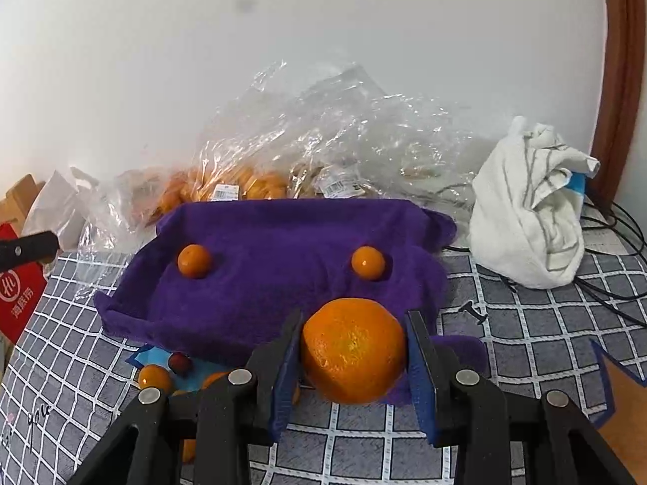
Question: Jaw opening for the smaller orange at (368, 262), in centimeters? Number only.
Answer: 3.5

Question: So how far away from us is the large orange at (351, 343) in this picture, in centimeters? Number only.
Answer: 9.8

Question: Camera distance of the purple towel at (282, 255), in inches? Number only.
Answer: 13.8

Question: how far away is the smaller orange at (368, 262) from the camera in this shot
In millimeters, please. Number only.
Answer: 299

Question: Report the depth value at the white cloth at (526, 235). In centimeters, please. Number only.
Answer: 25.5

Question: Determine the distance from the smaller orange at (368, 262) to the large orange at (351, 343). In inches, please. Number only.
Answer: 7.9

